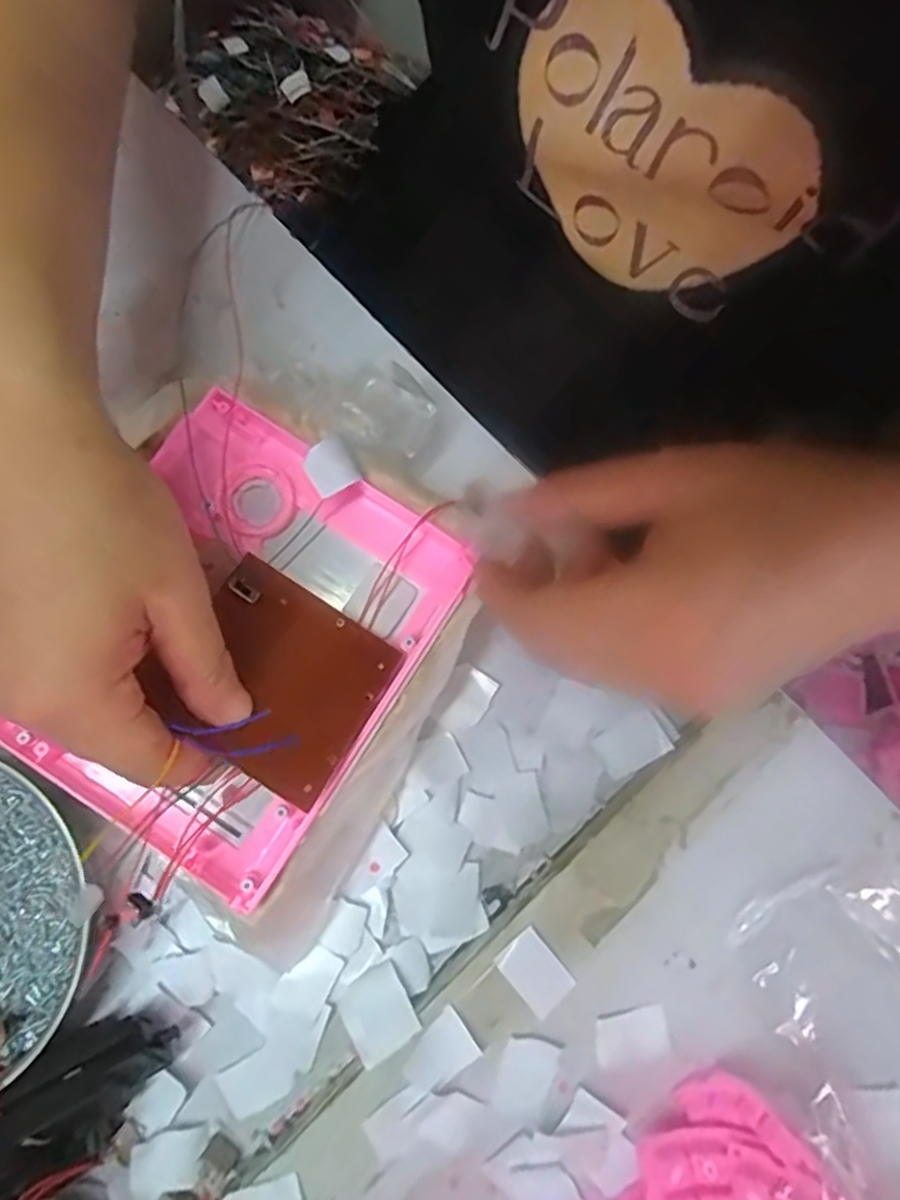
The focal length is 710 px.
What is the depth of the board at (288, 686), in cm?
26.4
